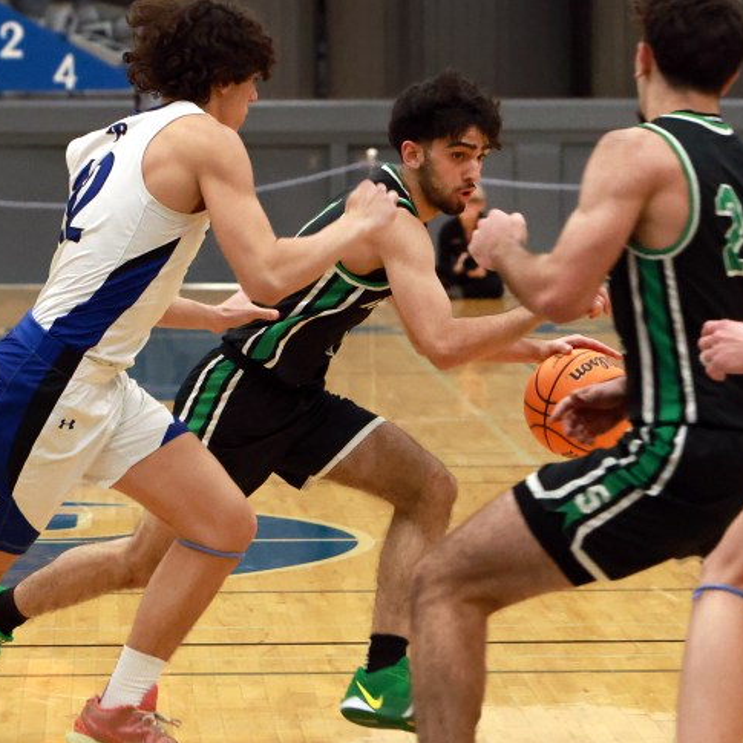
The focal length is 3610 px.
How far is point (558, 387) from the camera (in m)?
10.023
